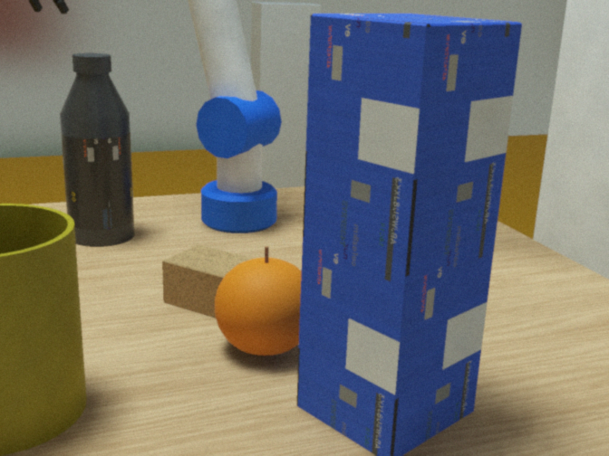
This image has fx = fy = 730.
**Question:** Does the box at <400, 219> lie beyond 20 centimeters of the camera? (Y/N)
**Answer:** Y

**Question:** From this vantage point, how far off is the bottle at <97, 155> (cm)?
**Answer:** 59.4

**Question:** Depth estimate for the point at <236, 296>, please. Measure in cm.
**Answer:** 42.6

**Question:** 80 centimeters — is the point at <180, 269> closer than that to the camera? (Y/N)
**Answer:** Y

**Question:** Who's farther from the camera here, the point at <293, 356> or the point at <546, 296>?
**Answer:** point at <546, 296>

